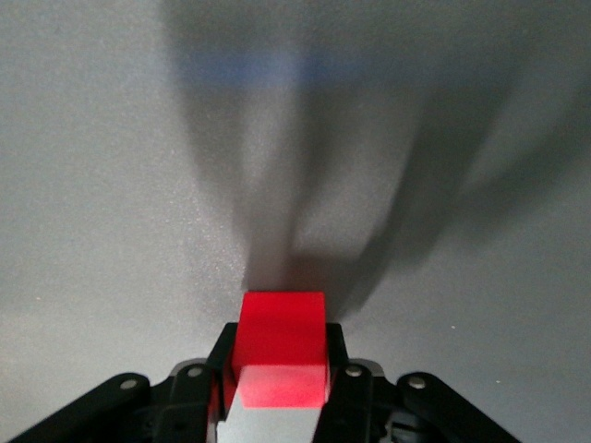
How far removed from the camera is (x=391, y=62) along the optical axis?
97mm

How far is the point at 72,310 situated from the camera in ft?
0.573

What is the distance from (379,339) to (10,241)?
16.8 cm

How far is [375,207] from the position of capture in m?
0.125

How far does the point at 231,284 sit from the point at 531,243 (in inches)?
4.64

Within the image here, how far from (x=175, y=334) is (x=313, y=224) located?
0.100 metres

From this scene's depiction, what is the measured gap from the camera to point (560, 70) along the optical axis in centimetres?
9.4

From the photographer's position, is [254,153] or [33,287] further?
[33,287]

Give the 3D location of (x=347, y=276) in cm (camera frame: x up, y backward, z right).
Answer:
(-2.2, -14.6, 2.0)

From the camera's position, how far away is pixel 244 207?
129 millimetres

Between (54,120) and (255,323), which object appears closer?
(54,120)

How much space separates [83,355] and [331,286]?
15.1 cm

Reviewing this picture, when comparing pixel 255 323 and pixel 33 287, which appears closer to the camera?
pixel 255 323

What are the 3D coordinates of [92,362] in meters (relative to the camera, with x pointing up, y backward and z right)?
(-0.080, -0.202, -0.117)

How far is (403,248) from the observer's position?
0.444 ft

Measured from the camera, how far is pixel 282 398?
0.472 feet

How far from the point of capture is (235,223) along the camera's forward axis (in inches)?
5.29

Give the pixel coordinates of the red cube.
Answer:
[281, 349]
